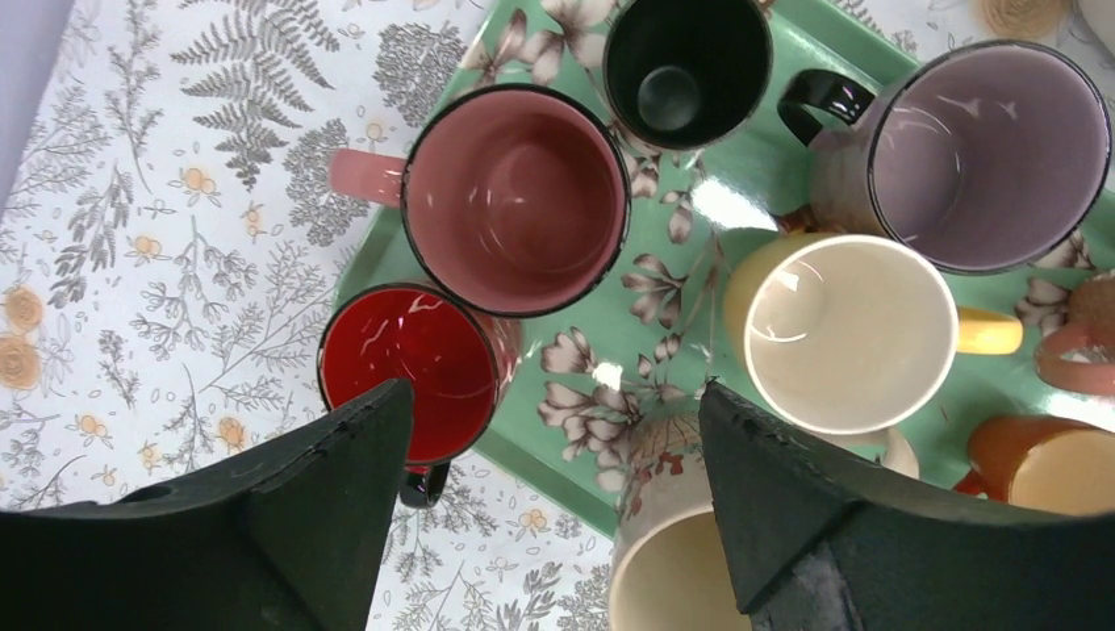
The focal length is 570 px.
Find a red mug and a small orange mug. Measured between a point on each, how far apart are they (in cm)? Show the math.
Red mug: at (509, 191), depth ≈ 32.2 cm
Small orange mug: at (1043, 456), depth ≈ 27.0 cm
Gap across the image ≈ 29.7 cm
Depth gap = 32.2 - 27.0 = 5.2 cm
Distance = √(gap across the image² + depth gap²) = √(29.7² + 5.2²) = 30.2 cm
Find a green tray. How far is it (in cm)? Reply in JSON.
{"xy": [748, 174], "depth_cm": 31.1}
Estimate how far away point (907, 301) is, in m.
0.233
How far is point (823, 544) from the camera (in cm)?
7.7
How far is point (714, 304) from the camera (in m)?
0.326
